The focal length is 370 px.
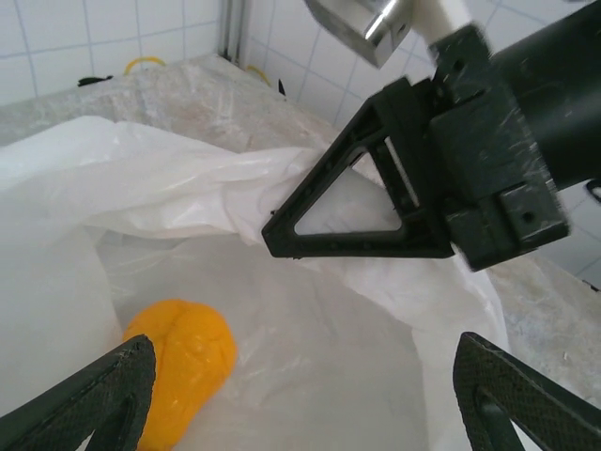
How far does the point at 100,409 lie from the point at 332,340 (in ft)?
0.815

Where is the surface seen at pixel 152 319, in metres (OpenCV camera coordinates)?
(-0.092, 0.058, 0.230)

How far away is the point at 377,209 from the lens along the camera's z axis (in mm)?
159

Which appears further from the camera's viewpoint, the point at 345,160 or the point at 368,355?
the point at 368,355

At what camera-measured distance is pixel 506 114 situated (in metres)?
0.098

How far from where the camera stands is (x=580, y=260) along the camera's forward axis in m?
0.489

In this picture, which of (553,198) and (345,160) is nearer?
(553,198)

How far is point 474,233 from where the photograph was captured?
0.109 metres

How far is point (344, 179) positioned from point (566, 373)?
328 millimetres

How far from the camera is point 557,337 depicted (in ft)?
1.190

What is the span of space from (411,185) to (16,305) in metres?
0.288

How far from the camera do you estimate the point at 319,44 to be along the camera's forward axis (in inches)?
22.03

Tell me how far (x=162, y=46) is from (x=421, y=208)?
0.554m

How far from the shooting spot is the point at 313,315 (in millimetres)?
316

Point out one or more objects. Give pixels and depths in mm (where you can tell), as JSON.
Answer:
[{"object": "orange fruit", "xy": [183, 362], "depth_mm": 208}, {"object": "plastic bag", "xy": [188, 188]}]

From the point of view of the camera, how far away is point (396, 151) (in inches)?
5.03

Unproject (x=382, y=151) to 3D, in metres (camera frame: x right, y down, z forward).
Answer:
(0.032, -0.029, 0.142)

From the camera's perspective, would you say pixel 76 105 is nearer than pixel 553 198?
No
